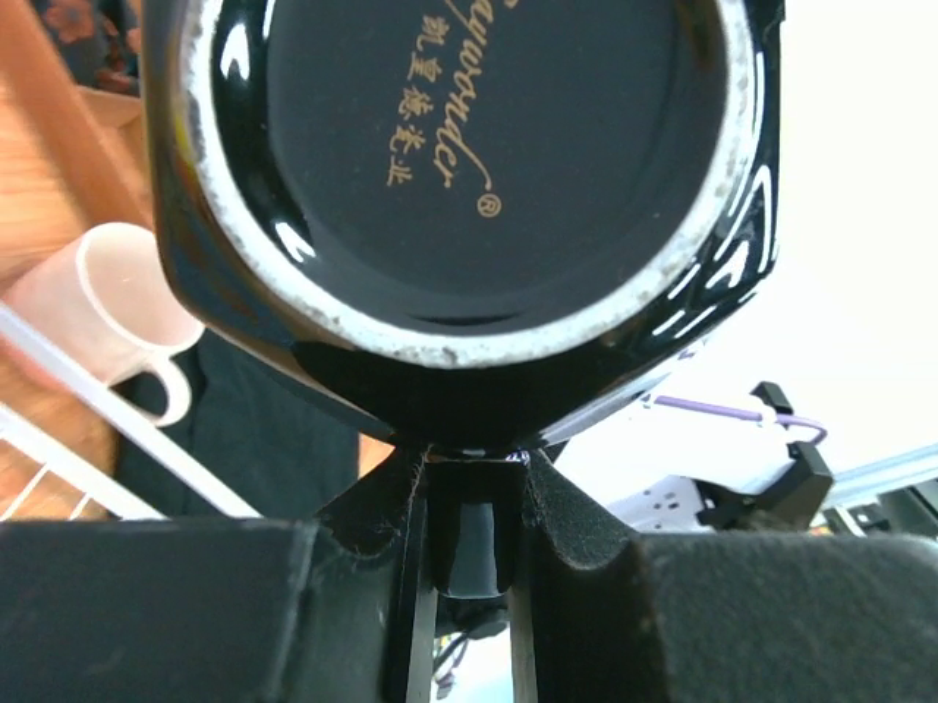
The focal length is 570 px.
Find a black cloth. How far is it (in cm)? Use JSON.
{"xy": [285, 454], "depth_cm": 50.8}
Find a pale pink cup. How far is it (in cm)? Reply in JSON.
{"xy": [122, 286], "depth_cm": 38.3}
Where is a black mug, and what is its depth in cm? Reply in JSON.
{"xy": [471, 216], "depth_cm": 7.8}
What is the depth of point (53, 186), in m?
0.43
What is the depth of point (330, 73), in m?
0.08
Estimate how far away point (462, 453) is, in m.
0.09
